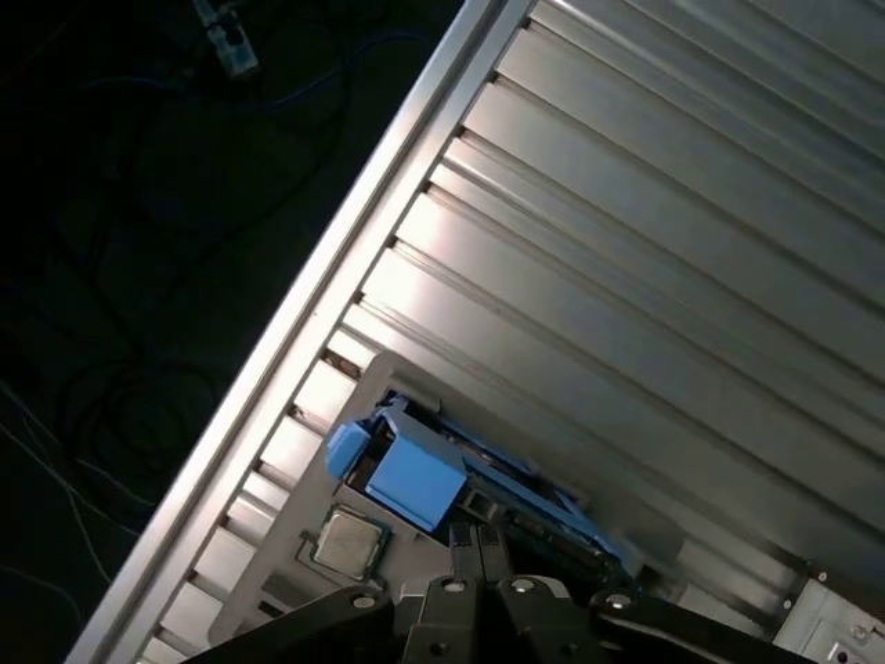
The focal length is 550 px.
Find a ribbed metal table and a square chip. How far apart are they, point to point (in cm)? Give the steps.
Ribbed metal table: pixel (664, 208), depth ≈ 33.5 cm
Square chip: pixel (347, 540), depth ≈ 31.3 cm
Difference in the image plane ≈ 27.4 cm
Depth difference = 33.5 − 31.3 = 2.2 cm
Straight-line distance = √(difference in the image plane² + depth difference²) = √(27.4² + 2.2²) = 27.5 cm
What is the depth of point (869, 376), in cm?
33.5
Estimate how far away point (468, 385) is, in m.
0.334
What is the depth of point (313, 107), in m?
1.145
